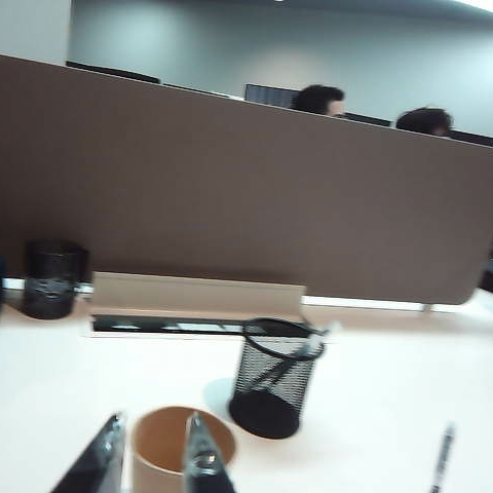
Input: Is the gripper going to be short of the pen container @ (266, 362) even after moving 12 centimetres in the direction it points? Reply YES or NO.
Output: YES
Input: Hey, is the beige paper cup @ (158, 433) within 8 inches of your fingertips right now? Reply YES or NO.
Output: NO
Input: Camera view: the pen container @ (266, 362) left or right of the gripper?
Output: right
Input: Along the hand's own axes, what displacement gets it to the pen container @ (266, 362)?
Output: 7.3 centimetres to the right; 24.9 centimetres down; 29.2 centimetres forward
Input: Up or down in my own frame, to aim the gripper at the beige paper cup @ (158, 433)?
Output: down
